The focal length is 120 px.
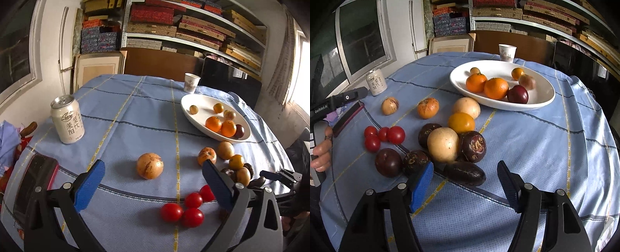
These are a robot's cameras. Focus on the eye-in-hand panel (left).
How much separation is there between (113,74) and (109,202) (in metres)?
0.636

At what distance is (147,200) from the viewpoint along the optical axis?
0.518ft

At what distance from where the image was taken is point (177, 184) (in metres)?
0.184

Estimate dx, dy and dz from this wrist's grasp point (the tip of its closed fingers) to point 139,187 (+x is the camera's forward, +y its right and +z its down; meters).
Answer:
(0.042, -0.021, 0.061)

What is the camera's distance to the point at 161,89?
0.507m

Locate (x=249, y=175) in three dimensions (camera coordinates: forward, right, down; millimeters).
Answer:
(164, 192, 96)

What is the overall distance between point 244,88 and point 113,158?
5.466 feet

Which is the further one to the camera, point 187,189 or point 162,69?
point 162,69

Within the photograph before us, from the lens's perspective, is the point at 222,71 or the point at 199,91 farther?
the point at 222,71

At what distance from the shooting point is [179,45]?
3.770ft

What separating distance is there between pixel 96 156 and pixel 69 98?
12.7 centimetres

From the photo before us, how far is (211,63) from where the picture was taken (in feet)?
3.479

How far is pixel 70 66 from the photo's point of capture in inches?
42.55

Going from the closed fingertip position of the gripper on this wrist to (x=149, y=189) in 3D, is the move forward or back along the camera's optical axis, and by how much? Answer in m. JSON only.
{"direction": "forward", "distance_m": 0.043}

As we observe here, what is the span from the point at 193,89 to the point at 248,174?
17.50 inches

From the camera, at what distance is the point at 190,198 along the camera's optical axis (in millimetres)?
147

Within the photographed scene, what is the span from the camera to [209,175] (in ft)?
0.290

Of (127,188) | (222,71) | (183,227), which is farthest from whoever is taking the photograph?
(222,71)

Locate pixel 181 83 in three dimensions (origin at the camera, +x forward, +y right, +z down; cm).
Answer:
(62.4, 15.9, -25.0)

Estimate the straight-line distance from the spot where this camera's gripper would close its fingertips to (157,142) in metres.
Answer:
0.126

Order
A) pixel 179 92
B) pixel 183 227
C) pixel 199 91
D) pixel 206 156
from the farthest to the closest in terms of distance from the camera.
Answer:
pixel 199 91 → pixel 179 92 → pixel 206 156 → pixel 183 227

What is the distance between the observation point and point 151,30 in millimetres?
972

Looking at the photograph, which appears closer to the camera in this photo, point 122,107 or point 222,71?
point 122,107

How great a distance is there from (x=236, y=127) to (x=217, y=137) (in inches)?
3.67

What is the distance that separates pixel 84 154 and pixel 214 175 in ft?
0.727

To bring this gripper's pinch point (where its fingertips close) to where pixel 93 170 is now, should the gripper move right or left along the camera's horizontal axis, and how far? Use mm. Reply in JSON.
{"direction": "left", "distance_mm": 49}

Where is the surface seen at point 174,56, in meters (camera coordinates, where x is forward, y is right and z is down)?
(1.147, 0.234, -0.792)
